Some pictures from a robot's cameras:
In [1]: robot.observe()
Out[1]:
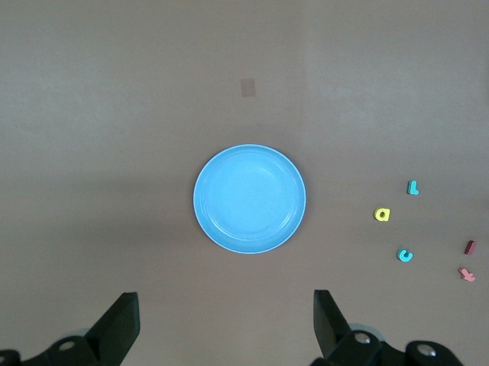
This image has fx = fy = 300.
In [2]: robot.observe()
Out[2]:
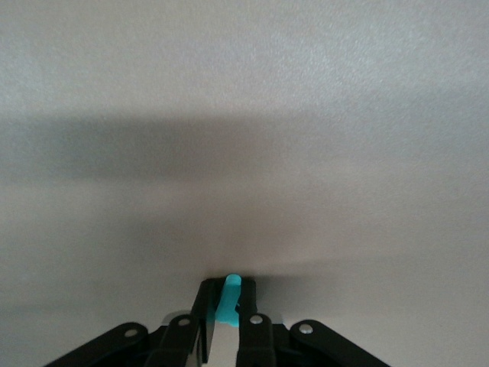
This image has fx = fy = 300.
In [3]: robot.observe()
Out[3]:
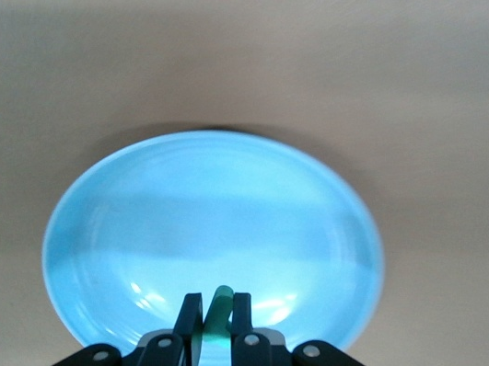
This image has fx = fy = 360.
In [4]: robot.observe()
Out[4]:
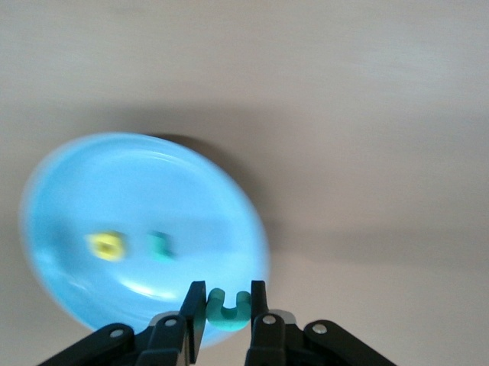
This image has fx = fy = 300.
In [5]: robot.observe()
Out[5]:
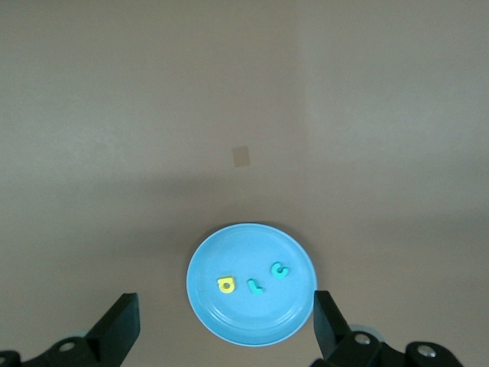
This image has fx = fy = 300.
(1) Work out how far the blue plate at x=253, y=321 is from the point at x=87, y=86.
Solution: 17.9 inches
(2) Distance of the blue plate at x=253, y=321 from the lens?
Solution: 18.7 inches
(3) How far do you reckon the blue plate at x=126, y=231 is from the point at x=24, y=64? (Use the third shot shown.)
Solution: 4.2 inches
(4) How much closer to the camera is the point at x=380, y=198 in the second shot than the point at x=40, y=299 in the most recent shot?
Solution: 14.4 inches
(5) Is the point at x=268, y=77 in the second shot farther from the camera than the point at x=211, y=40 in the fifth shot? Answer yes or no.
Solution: No
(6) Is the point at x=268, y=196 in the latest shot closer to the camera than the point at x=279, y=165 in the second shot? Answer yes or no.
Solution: No
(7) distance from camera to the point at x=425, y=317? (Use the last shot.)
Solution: 17.9 inches
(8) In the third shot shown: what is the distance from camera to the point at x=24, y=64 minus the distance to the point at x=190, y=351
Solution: 2.0 inches
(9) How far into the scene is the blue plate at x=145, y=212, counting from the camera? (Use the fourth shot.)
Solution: 9.8 inches
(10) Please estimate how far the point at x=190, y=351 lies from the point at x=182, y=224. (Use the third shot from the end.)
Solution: 3.9 inches
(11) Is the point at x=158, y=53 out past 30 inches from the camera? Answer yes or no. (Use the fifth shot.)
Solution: No
